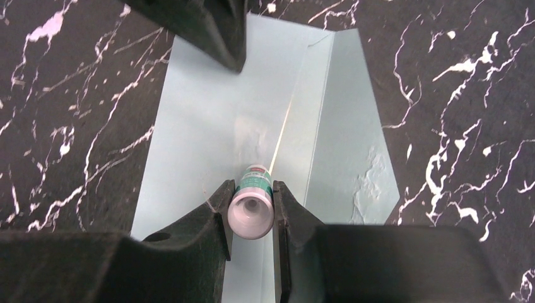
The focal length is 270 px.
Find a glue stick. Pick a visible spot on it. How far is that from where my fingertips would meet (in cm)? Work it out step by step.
Where the fingertips would meet: at (253, 186), depth ~ 14.9 cm
Glue stick: at (251, 216), depth ~ 12.3 cm
Ahead = object depth - fingertip depth = 12.3 - 14.9 = -2.6 cm
Right of the fingertips ~ 0.0 cm
Down from the fingertips ~ 1.0 cm
Distance = sqrt(ahead**2 + right**2 + down**2) = sqrt((-2.6)**2 + 0.0**2 + 1.0**2) = 2.8 cm
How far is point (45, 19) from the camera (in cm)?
18.7
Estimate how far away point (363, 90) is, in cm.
19.6
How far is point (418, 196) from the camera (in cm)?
19.4
